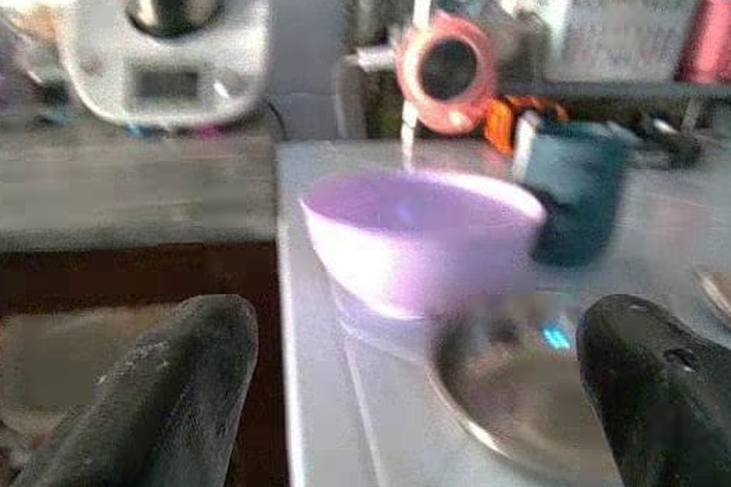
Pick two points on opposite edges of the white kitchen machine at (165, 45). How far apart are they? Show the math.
Actual span: about 29.7 cm
Edge pixels: (60, 45), (269, 45)
Span in the image = 269 - 60 = 209 px
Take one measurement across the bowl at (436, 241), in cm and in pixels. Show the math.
Actual span: about 12.4 cm
Edge pixels: (316, 250), (536, 235)
Span in the image = sqrt((536 - 316)^2 + (250 - 235)^2) = 221 px
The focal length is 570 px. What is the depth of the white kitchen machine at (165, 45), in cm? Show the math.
Depth = focal length * actual span / span in the image = 570 * 29.7 / 209 = 81.0 cm
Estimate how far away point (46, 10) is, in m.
0.93
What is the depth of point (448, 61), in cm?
75.9
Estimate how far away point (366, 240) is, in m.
0.29
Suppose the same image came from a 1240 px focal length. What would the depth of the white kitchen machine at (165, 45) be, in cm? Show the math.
Depth = focal length * actual span / span in the image = 1240 * 29.7 / 209 = 176.2 cm
